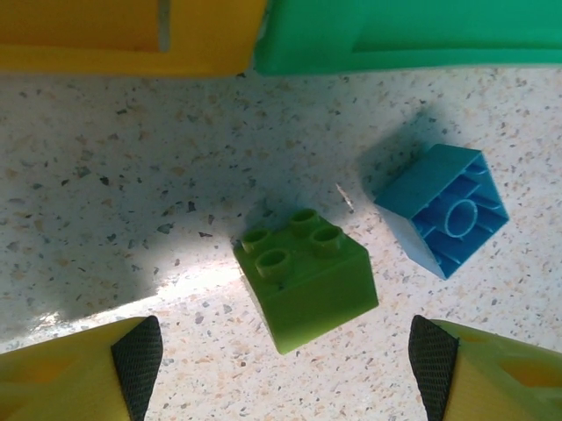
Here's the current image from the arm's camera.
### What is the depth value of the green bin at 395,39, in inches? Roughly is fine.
3 in.

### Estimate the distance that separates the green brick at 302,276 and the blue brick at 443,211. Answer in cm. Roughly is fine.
5 cm.

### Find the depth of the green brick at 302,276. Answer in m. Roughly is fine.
0.09 m.

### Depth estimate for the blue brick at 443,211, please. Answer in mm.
109 mm.

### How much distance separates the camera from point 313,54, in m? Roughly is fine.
0.06 m.

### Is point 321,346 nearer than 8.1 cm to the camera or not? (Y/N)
N.

